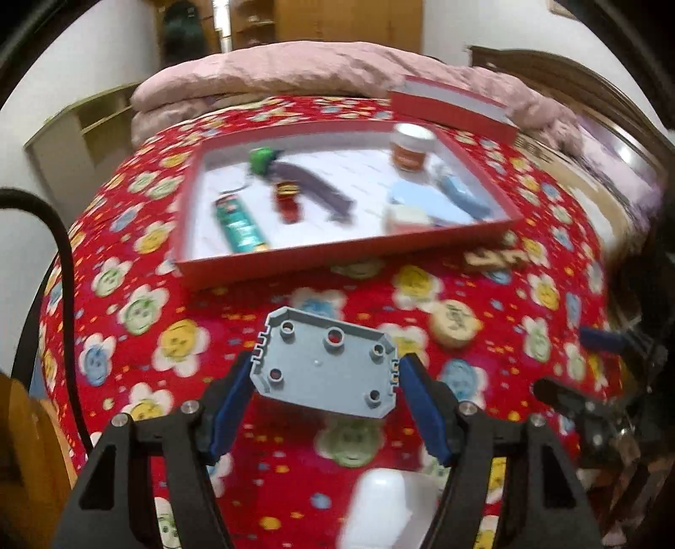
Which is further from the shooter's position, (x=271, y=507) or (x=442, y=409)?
(x=271, y=507)

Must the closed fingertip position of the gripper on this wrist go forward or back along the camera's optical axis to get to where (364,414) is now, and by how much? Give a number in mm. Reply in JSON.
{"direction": "back", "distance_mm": 26}

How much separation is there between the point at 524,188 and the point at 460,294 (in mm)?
250

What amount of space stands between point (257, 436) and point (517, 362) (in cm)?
17.7

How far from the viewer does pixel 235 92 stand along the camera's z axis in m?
0.566

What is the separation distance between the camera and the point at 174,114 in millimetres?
545

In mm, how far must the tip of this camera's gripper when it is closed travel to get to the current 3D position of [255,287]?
69

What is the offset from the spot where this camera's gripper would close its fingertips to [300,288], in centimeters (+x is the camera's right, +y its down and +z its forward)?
(-1.7, -3.5, 3.6)

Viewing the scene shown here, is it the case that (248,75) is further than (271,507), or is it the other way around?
(248,75)

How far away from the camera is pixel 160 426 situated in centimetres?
6.4

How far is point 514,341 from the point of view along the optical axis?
0.493 ft

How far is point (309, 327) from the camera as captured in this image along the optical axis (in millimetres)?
125

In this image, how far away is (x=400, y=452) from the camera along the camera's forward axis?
0.115m

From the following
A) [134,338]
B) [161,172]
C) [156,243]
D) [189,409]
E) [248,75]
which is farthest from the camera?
[248,75]

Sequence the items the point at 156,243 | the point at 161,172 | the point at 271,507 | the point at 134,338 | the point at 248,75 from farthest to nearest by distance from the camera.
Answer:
1. the point at 248,75
2. the point at 161,172
3. the point at 156,243
4. the point at 134,338
5. the point at 271,507

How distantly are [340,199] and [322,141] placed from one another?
11.5cm

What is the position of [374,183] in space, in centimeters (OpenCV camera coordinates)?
(4.5, -10.1, 22.9)

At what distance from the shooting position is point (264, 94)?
585 mm

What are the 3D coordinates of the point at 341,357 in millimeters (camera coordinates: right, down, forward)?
(7, 32, 120)

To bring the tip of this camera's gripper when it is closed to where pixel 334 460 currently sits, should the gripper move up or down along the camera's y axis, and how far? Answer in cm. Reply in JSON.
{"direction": "down", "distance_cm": 5.4}

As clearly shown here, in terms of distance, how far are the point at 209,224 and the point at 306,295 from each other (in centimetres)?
10.4

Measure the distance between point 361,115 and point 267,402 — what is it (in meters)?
0.485

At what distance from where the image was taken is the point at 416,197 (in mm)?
200

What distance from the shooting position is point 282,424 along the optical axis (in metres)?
0.123

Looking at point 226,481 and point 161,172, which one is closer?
point 226,481

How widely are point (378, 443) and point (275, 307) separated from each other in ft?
0.330

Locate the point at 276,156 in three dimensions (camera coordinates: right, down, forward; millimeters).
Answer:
(-46, -120, 212)
